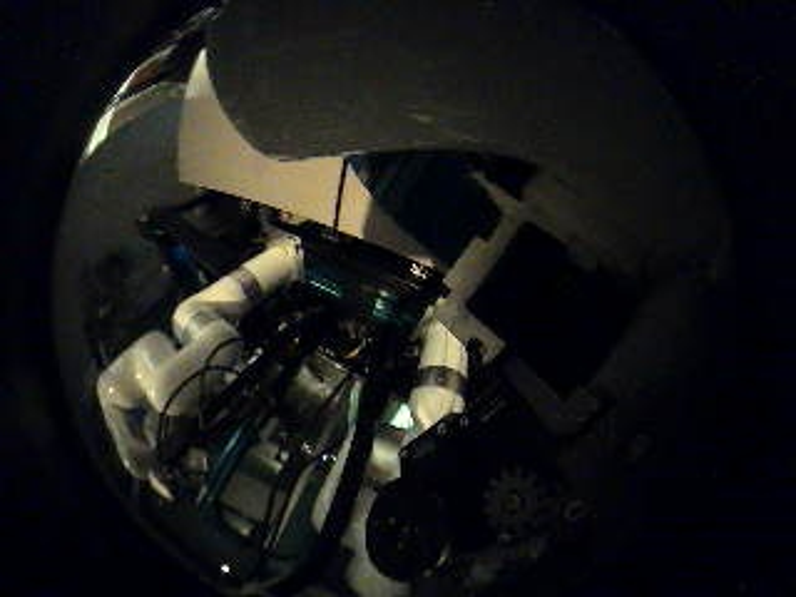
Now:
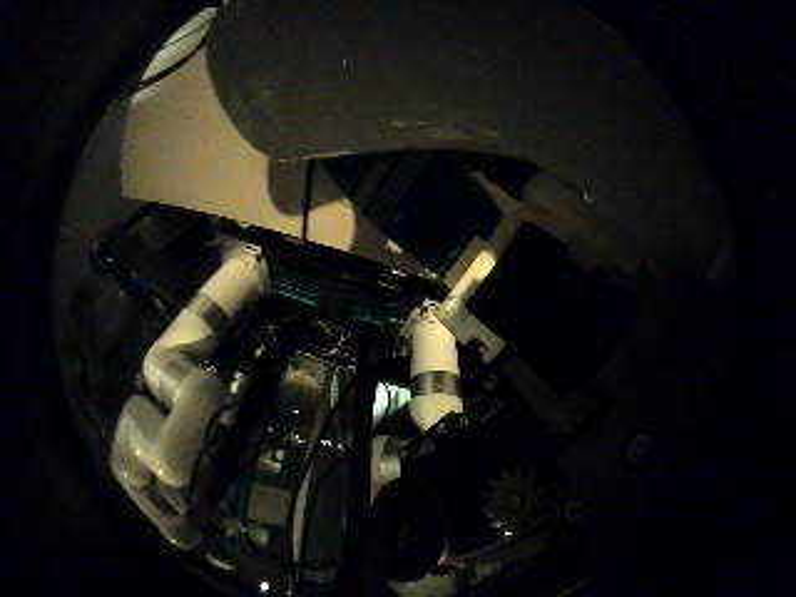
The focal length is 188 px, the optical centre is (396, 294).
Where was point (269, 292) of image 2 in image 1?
[302, 281]
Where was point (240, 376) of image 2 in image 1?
[259, 352]
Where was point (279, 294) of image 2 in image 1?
[310, 284]
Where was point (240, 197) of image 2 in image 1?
[282, 189]
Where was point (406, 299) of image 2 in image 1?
[420, 297]
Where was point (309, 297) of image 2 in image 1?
[336, 288]
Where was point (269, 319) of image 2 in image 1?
[298, 306]
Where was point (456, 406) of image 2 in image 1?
[457, 406]
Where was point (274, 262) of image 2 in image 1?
[310, 254]
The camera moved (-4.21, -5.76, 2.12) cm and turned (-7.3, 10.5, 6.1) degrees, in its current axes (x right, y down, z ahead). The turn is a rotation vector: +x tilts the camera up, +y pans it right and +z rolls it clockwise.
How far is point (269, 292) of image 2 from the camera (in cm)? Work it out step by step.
In image 1: (302, 281)
Lens distortion: too large to triangulate
Depth ~ 40.1 cm
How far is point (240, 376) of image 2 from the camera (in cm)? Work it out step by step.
In image 1: (259, 352)
Lens distortion: too large to triangulate
Depth ~ 37.4 cm
